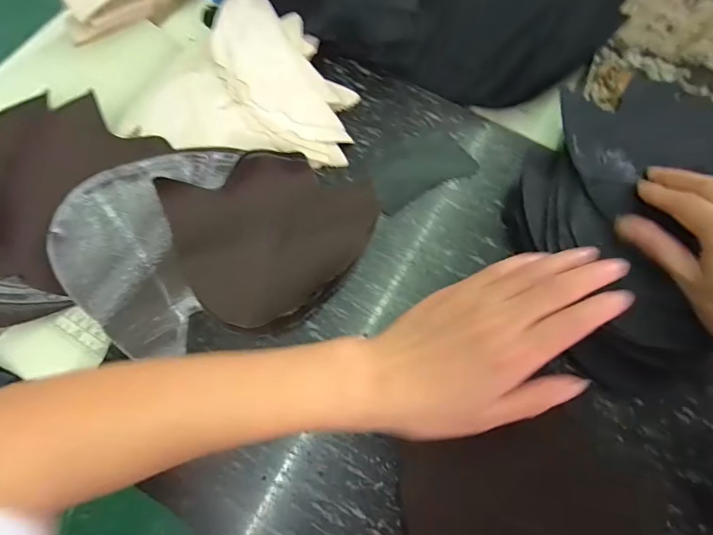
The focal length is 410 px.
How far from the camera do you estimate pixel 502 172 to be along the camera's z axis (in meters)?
0.36

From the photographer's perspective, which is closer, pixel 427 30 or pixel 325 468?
pixel 325 468

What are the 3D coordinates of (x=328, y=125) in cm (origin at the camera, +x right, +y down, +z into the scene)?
(-2.5, -12.5, 36.0)

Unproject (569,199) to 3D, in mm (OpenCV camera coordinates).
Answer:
(167, -53, 321)

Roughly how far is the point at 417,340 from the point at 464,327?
27 mm

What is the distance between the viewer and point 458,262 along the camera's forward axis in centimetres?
32.9

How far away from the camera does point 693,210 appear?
0.26 m

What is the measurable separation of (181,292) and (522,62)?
34.0cm

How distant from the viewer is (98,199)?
1.031 ft

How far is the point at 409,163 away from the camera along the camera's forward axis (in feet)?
1.20

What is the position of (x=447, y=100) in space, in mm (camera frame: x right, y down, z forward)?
(85, -156, 384)

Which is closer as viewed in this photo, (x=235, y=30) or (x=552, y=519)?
(x=552, y=519)

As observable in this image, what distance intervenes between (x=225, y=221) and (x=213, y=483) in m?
0.19

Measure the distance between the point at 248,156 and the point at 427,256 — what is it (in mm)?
165

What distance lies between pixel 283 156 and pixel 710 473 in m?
0.39

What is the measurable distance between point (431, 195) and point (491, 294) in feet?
0.47

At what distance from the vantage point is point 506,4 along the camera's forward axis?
0.33 m

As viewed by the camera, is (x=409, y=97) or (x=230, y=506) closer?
(x=230, y=506)

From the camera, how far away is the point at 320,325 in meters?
0.32

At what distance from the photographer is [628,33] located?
0.37m

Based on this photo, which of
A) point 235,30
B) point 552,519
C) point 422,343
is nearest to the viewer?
point 422,343

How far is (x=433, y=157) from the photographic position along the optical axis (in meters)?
0.37

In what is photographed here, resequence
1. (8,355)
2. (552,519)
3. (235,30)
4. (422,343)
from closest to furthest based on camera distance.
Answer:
(422,343) → (552,519) → (8,355) → (235,30)
